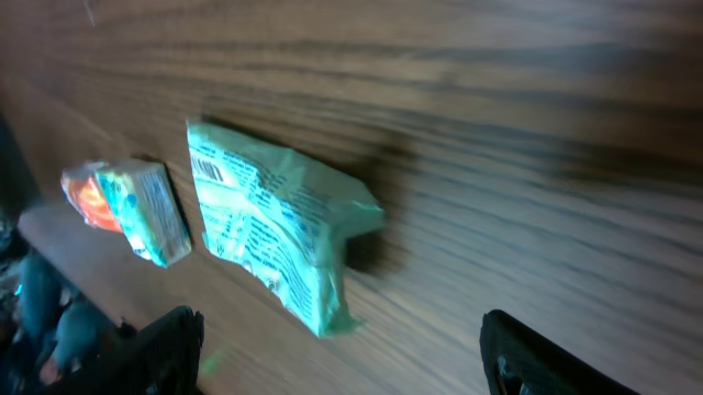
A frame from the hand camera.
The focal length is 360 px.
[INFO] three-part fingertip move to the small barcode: 7 cm to the left, 1 cm up, 9 cm forward
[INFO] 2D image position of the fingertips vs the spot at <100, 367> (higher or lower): higher
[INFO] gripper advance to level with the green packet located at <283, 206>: 5 cm
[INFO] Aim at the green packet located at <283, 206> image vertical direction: up
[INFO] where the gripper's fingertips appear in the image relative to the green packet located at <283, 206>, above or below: below
